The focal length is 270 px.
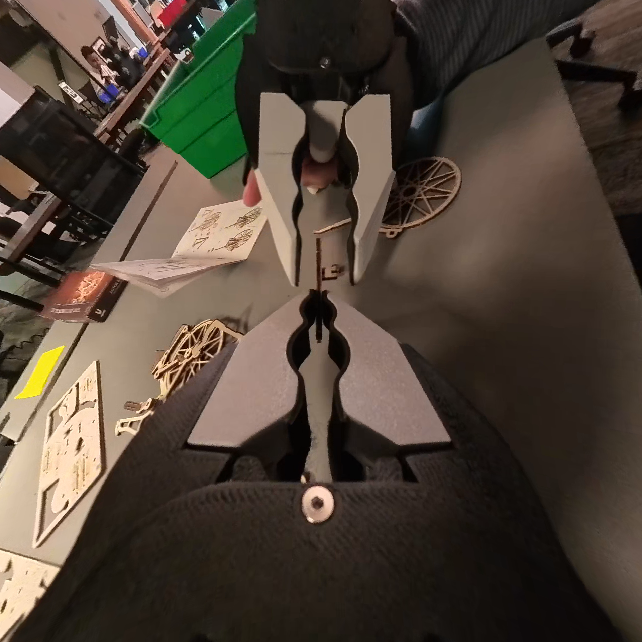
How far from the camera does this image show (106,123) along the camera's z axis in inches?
82.90

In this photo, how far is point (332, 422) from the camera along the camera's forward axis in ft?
0.499

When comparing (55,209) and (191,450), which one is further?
(55,209)

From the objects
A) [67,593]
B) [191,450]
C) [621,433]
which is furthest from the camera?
[621,433]

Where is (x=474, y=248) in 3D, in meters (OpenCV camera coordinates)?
(0.089, -0.042, 0.156)

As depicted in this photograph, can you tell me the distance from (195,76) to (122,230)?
37.2 cm

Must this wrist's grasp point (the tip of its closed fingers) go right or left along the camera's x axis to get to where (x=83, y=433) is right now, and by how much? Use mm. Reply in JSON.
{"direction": "left", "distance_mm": 245}

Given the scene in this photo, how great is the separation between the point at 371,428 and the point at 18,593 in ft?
1.176

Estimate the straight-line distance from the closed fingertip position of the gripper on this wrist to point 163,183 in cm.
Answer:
59.2

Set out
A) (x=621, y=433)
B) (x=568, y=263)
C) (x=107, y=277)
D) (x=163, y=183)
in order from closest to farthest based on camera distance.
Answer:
(x=621, y=433) → (x=568, y=263) → (x=107, y=277) → (x=163, y=183)

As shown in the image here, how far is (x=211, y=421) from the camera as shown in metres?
0.069

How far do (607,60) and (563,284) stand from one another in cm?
153.4

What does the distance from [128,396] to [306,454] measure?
21.9 centimetres

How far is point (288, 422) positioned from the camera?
0.227 feet

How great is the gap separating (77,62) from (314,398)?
6.988m

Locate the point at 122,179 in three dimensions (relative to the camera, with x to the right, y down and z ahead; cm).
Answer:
(-134.6, -96.0, 183.0)

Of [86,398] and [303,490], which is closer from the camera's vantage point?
[303,490]

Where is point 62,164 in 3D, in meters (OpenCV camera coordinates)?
(-1.498, -0.907, 1.560)

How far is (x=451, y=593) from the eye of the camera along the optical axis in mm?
40

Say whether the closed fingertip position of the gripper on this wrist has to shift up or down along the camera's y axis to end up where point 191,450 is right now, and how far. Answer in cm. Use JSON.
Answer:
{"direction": "down", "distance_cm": 4.5}

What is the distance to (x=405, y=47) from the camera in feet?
0.484

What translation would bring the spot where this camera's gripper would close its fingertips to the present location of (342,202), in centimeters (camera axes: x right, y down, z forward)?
(1.8, -8.9, 8.4)

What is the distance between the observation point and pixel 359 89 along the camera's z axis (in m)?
0.154

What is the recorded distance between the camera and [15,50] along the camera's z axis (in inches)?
173.69

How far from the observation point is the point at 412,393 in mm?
78

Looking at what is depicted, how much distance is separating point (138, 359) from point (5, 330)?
224.76 inches
